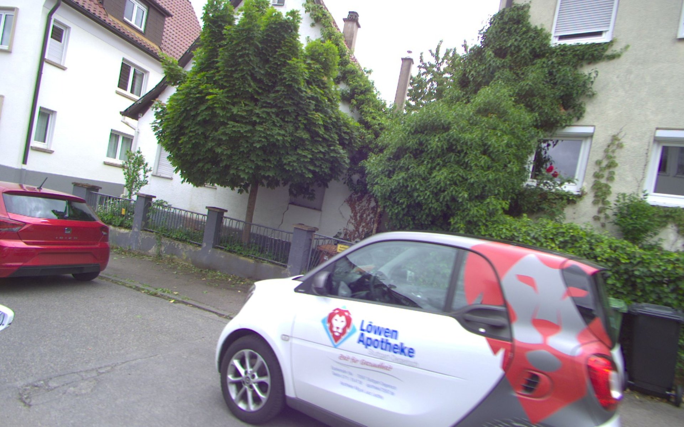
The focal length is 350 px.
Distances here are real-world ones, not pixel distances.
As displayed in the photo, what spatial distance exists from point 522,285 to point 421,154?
3.84m

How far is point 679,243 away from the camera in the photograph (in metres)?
5.03

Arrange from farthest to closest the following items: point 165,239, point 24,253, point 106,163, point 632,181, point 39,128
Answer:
point 106,163 > point 39,128 > point 165,239 > point 632,181 > point 24,253

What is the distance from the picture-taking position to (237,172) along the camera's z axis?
6.51m

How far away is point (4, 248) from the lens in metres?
4.45

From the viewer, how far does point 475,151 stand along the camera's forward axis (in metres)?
4.98

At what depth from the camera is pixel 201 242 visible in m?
8.64

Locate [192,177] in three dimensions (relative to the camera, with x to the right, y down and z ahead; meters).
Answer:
(-3.10, -0.91, 7.23)

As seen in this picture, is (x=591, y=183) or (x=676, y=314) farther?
(x=591, y=183)

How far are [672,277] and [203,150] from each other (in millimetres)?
7086

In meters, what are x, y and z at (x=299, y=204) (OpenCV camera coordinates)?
(-1.18, -0.48, 9.44)

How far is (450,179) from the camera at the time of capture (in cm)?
497

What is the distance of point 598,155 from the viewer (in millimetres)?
5630

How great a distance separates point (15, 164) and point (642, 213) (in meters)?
16.4

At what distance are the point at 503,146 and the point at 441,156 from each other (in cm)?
83

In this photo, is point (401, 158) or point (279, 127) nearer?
point (401, 158)

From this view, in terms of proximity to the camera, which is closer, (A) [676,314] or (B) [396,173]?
(A) [676,314]

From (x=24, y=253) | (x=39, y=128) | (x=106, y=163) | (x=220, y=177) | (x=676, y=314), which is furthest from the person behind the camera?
(x=106, y=163)

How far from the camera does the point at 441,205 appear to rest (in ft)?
16.9

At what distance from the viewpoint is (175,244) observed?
8293 mm

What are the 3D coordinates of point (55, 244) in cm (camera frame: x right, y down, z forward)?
(-405, 29, 495)

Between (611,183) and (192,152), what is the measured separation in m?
7.14

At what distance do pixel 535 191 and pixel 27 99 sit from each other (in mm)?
14908
